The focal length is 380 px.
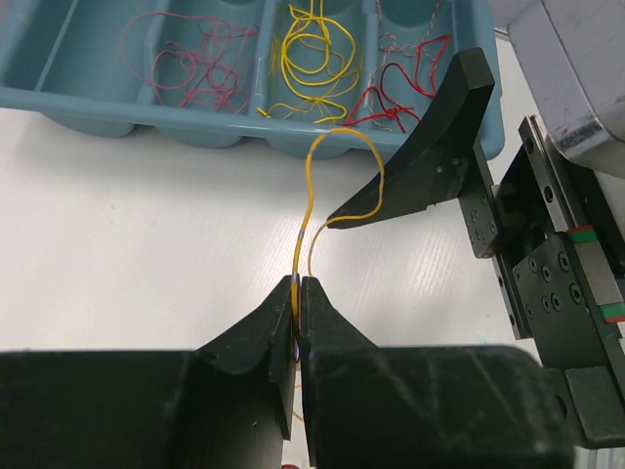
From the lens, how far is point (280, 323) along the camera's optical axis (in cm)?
9.5

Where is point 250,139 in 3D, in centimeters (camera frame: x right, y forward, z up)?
(-7.9, 46.6, 12.3)

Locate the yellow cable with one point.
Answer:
(310, 210)

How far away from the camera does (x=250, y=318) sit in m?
0.099

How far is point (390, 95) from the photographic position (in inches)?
19.42

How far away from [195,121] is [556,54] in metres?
0.326

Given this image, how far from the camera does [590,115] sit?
83 millimetres

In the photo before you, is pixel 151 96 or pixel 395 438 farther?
pixel 151 96

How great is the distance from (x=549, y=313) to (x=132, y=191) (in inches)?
16.53

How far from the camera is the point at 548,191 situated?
0.136 metres

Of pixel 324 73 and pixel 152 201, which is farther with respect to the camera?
pixel 324 73

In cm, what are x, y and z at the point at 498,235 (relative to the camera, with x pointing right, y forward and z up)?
(8.3, 17.3, 0.2)

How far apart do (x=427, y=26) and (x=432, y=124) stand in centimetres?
45.2

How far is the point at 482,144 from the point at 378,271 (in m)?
0.167

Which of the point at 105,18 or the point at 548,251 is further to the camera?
the point at 105,18

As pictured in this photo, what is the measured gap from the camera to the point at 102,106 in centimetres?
35.8

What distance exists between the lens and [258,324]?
0.094m

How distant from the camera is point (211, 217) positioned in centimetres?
42.5
